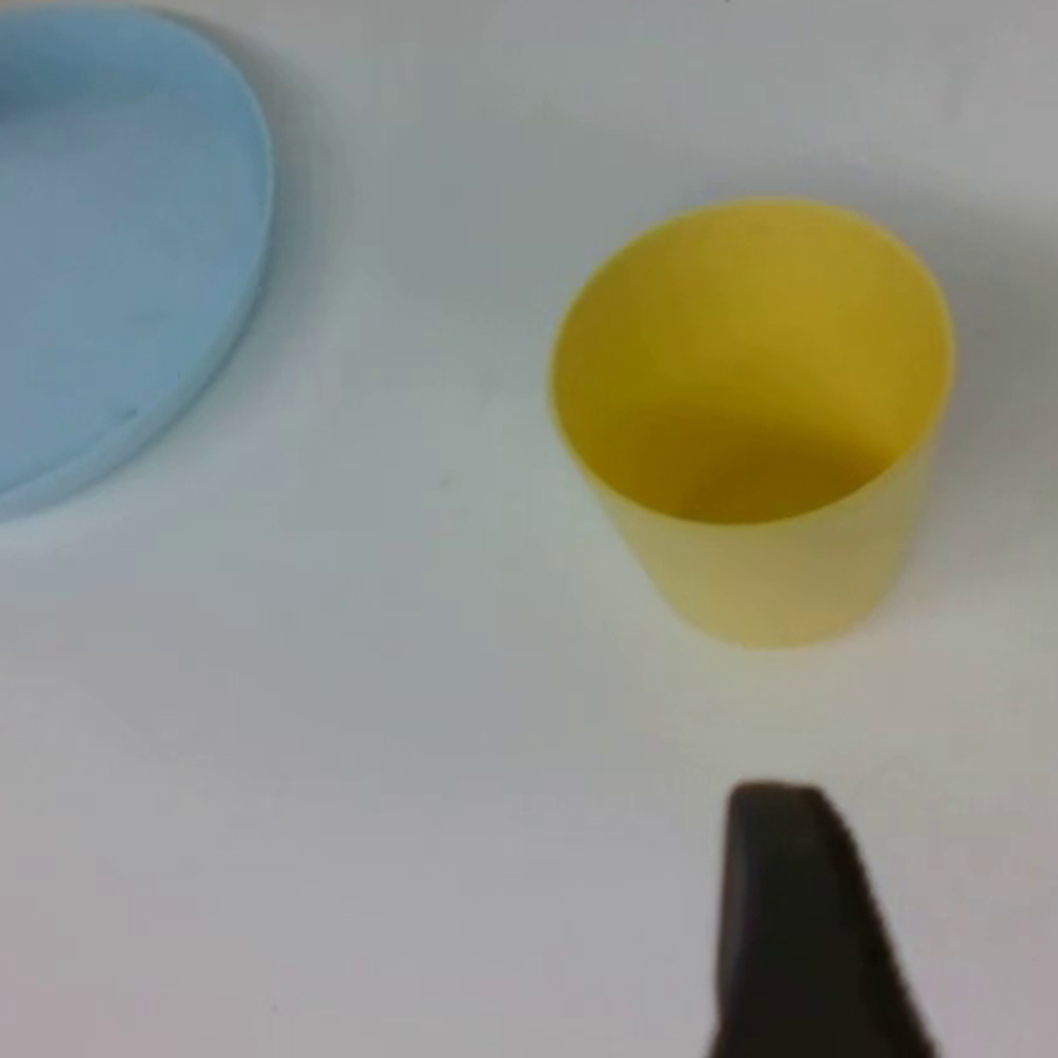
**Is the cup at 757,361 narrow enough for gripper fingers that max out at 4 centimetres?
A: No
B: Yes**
A

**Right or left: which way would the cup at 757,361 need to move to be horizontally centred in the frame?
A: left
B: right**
A

